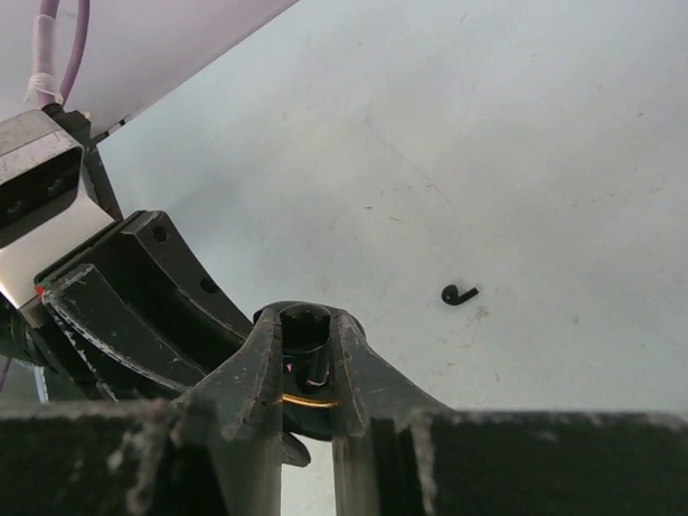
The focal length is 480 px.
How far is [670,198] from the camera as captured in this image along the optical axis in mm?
415

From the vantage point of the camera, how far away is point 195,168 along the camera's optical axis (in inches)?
23.05

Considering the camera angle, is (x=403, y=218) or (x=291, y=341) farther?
(x=403, y=218)

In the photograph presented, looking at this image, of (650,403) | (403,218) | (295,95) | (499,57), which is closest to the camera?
(650,403)

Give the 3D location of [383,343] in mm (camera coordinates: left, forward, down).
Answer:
(-33, 428, 75)

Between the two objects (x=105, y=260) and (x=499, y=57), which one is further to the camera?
(x=499, y=57)

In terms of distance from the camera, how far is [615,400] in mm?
363

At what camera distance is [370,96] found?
554 mm

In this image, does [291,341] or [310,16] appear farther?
[310,16]

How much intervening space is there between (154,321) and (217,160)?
0.395 meters

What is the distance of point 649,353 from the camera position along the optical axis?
0.370 metres

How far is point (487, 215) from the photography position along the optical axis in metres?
0.452

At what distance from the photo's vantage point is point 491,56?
1.738ft

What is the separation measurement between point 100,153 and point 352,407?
691 millimetres

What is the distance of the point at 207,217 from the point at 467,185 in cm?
28.5

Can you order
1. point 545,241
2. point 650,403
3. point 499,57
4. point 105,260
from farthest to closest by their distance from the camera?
point 499,57, point 545,241, point 650,403, point 105,260

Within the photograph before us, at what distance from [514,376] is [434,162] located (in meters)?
0.220

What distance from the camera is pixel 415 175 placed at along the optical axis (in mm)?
492

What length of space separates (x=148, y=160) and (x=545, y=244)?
1.591 ft

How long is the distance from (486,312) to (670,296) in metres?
0.135

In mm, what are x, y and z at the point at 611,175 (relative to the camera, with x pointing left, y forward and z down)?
(-233, 437, -72)

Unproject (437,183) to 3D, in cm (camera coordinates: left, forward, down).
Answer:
(-9.1, 48.2, -7.4)

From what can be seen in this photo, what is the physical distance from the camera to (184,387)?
0.192 metres
